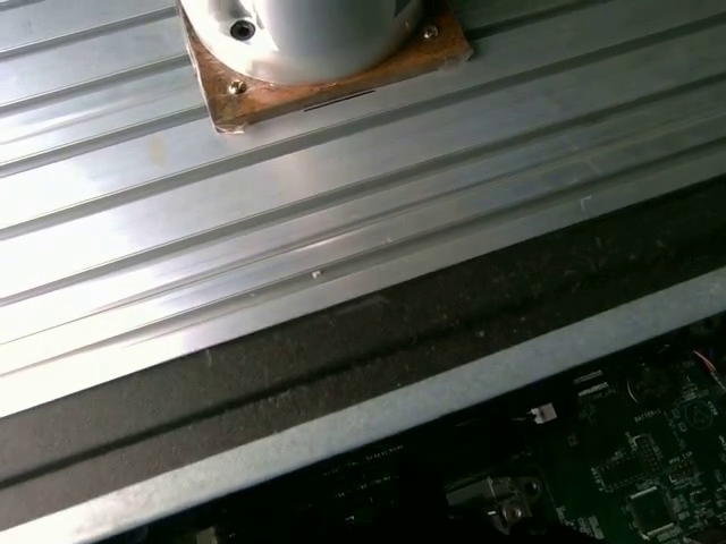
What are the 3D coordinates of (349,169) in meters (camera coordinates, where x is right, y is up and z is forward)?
(-0.008, 0.062, 0.256)

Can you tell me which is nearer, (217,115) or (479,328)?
(479,328)

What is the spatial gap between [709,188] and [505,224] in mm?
186

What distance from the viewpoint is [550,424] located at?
200mm

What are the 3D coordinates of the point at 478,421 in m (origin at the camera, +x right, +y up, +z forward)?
(0.050, -0.063, 0.197)

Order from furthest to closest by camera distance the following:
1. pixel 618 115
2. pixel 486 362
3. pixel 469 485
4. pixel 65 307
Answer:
pixel 618 115
pixel 65 307
pixel 469 485
pixel 486 362

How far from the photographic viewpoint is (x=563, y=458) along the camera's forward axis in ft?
0.643

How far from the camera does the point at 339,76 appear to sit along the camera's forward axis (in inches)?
10.17

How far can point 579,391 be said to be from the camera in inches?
8.02

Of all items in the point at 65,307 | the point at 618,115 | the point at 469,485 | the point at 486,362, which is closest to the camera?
the point at 486,362

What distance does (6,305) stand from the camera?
0.778 feet

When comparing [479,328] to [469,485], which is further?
[469,485]

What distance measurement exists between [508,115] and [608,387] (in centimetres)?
16.1

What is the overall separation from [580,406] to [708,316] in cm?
15.8

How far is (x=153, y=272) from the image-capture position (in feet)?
0.792

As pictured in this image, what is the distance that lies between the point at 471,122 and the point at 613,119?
85 mm

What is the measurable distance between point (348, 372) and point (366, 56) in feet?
0.792

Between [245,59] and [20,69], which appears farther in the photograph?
[20,69]

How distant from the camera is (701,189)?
65mm

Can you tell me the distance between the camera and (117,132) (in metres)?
0.264

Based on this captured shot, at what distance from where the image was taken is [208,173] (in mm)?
256

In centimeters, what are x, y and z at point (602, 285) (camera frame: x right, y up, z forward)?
(3.4, -0.1, 6.3)

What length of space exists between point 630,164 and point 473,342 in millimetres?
251
